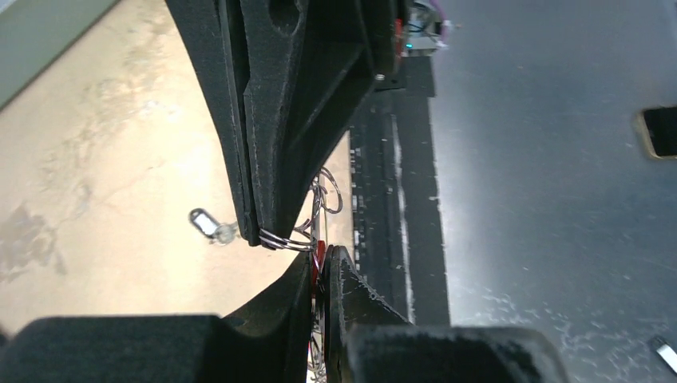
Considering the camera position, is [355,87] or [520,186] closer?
[355,87]

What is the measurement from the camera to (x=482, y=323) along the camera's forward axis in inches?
16.10

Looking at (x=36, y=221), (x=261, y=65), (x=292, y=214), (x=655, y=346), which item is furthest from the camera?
(x=36, y=221)

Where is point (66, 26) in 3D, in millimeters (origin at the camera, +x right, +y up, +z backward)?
(-389, 235, -476)

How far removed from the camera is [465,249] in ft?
1.41

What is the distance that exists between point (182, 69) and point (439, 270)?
45.5cm

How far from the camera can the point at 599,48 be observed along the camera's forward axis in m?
0.50

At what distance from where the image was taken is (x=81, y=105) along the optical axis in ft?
1.58

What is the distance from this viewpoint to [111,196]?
450 millimetres

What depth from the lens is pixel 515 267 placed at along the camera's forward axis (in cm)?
42.5

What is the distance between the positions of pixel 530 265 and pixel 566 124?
20.4 cm

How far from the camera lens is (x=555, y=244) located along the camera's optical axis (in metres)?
0.43

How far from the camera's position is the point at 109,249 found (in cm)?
43.3

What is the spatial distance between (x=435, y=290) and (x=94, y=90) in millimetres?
544

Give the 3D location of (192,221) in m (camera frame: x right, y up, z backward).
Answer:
(-0.195, -0.035, -0.441)

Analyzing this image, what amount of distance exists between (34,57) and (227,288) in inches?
16.34

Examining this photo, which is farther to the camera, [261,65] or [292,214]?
[292,214]
